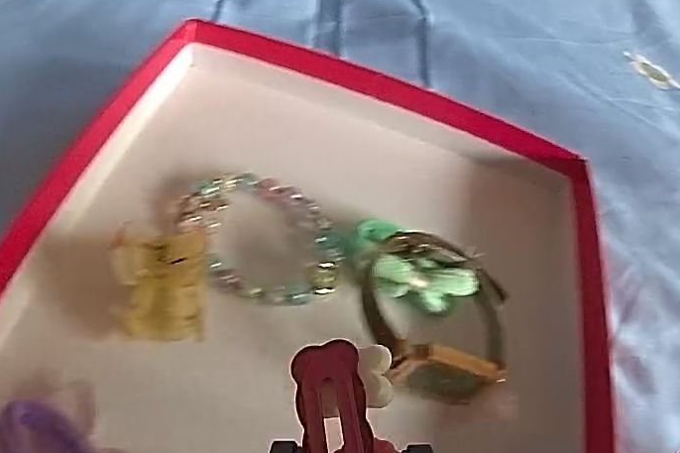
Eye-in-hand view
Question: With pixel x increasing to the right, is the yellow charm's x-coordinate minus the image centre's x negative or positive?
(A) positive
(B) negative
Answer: B

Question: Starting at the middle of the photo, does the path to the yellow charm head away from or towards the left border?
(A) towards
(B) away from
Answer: A

